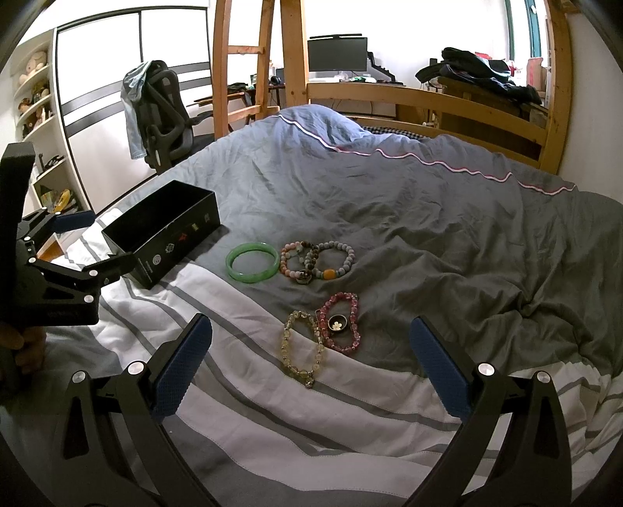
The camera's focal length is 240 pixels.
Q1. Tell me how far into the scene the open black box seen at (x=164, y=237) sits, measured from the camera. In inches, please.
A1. 11.4 in

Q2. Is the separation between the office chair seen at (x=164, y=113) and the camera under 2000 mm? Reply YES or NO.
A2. YES

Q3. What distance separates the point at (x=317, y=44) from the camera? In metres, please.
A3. 1.445 m

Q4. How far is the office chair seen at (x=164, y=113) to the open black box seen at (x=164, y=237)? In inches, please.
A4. 54.9 in

